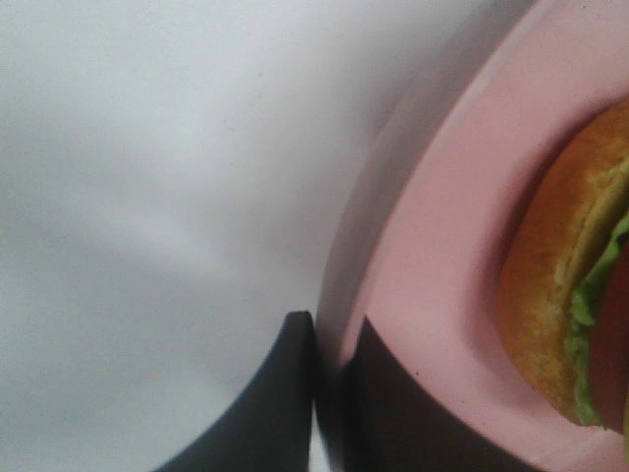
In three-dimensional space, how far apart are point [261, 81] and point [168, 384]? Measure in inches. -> Best guess: 4.5 in.
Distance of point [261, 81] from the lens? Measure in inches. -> About 6.0 in from the camera.
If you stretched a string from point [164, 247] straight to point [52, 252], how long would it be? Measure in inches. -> About 1.2 in.
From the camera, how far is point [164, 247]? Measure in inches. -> It's 6.3 in away.
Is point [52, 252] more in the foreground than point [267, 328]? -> Yes
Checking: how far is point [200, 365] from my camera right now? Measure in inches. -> The depth is 7.3 in.
